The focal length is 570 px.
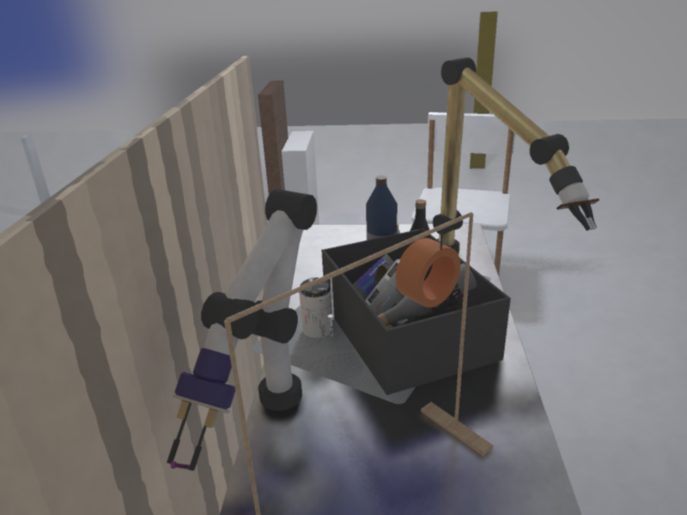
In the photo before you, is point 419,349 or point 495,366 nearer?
point 419,349

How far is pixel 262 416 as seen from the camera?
119.4cm

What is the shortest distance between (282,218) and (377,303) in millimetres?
352

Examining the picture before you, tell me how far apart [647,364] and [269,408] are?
1846 millimetres

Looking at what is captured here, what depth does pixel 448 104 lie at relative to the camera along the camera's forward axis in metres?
1.574

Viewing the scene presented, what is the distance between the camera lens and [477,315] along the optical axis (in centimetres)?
123.3

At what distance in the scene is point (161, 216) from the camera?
108.3cm

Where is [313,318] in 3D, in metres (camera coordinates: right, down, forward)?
(-0.073, 0.148, 1.394)

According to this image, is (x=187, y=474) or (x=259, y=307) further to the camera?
(x=187, y=474)

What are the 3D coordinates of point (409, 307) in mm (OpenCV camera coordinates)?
(143, 110, 1243)

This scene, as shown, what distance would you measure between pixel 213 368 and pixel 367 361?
43.2 centimetres

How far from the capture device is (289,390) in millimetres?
1211

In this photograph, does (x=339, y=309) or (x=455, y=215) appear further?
(x=455, y=215)

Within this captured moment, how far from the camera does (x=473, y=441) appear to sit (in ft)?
3.595

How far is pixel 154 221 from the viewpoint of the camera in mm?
1051

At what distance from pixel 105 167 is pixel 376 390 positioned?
0.722 m

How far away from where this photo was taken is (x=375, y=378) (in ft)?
4.212
